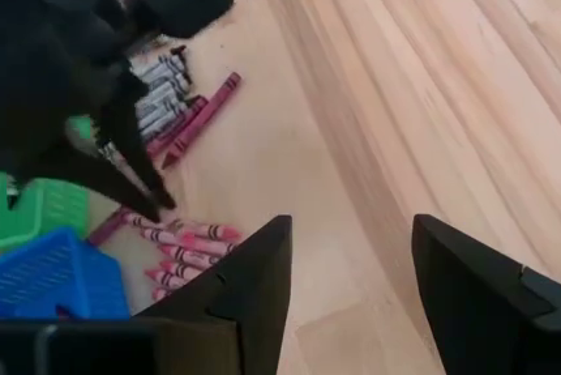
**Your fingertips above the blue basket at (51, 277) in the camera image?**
yes

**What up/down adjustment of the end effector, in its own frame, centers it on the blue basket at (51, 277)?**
12.6 cm down

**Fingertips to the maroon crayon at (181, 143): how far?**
24.3 cm

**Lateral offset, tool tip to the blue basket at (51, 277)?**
19.5 cm to the left

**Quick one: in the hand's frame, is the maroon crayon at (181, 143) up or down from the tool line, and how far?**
4.8 cm down

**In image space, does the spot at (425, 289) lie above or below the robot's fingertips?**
below

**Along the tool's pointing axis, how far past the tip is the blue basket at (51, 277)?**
14.9 cm

